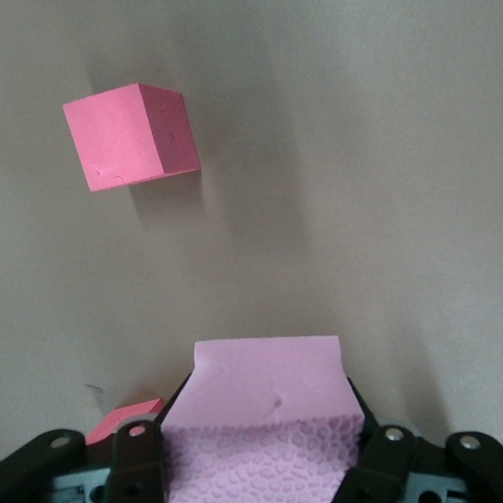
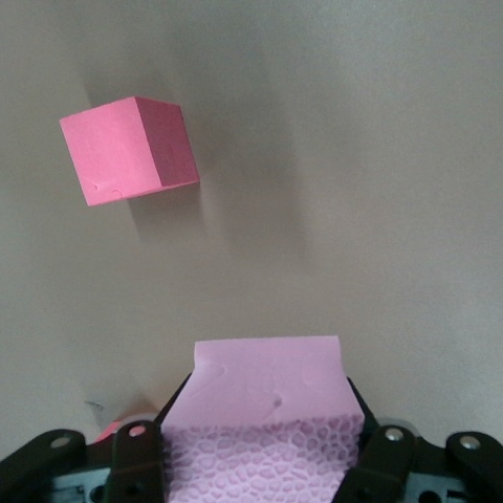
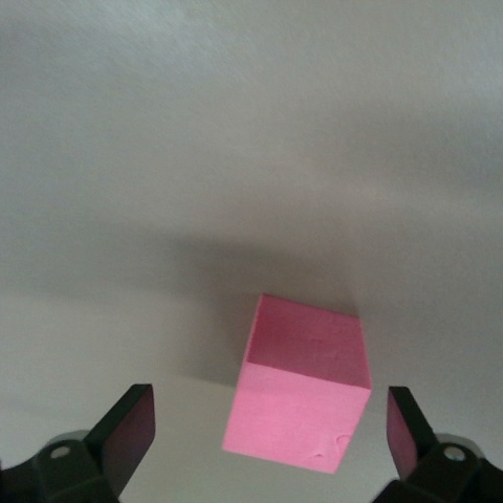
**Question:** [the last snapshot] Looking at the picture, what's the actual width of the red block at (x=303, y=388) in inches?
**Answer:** approx. 2.4 inches

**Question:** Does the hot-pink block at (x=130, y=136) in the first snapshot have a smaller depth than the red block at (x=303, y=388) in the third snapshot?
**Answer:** no

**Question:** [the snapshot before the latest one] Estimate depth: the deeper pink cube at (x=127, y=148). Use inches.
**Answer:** approx. 10.3 inches

